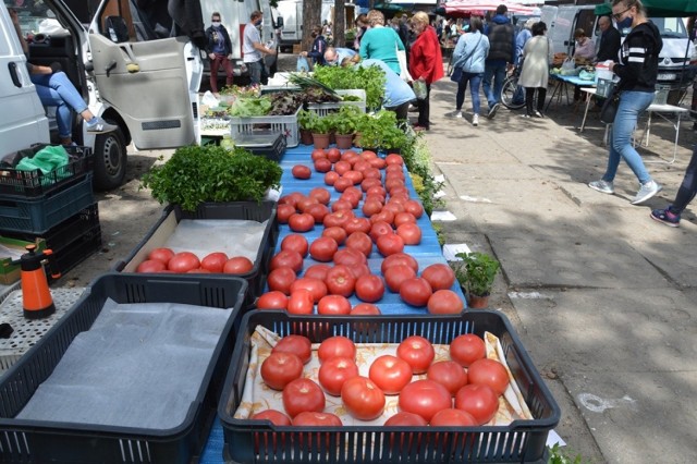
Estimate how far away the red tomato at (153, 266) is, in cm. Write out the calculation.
Edge pixels: (136, 268), (166, 268)
True size: about 14.4 cm
Apparent size = 166 - 136 = 30 px
Focal length: about 550 px
Depth = focal length * true size / apparent size = 550 * 14.4 / 30 = 264.0 cm
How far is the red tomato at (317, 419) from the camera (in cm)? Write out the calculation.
Edge pixels: (291, 421), (342, 421)
True size: about 14.5 cm
Apparent size = 342 - 291 = 51 px
Depth = focal length * true size / apparent size = 550 * 14.5 / 51 = 156.4 cm
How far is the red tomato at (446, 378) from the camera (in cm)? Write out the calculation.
Edge pixels: (432, 363), (464, 385)
True size: about 13.3 cm
Apparent size = sqrt((464 - 432)^2 + (385 - 363)^2) = 39 px
Depth = focal length * true size / apparent size = 550 * 13.3 / 39 = 187.6 cm
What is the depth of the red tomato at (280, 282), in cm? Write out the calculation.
Edge pixels: (267, 280), (296, 280)
True size: about 13.9 cm
Apparent size = 296 - 267 = 29 px
Depth = focal length * true size / apparent size = 550 * 13.9 / 29 = 263.6 cm
